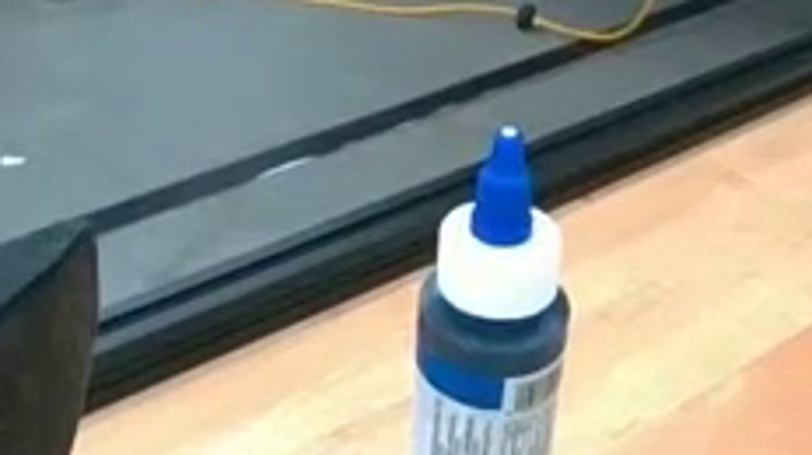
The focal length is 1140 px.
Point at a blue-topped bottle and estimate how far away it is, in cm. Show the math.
Location: (484, 365)
Edge pixels: (419, 351), (562, 359)
Apparent size = √((562 - 419)² + (359 - 351)²) = 143 px
True size ≈ 3.2 cm
Depth = focal length × true size / apparent size = 1140 × 3.2 / 143 = 25.5 cm
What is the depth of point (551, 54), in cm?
241.1
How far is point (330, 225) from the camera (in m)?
0.40
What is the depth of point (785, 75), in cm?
51.8
